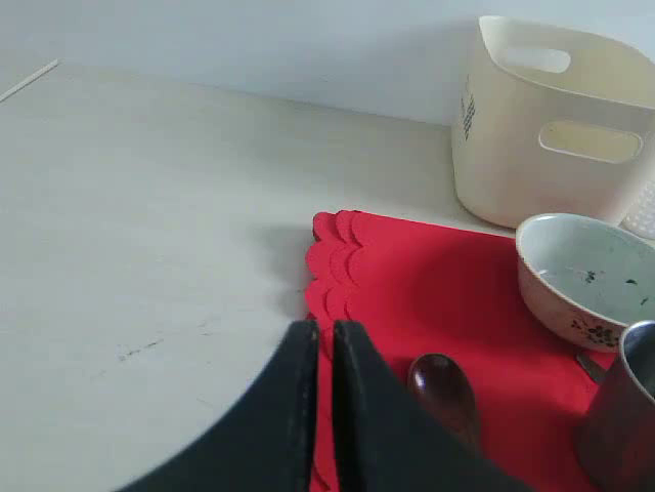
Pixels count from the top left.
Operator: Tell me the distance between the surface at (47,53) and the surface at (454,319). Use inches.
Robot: 24.2
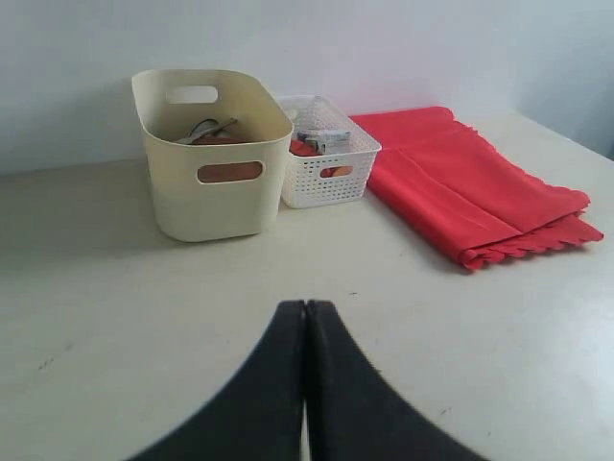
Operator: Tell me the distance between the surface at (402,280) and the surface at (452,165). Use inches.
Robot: 13.1
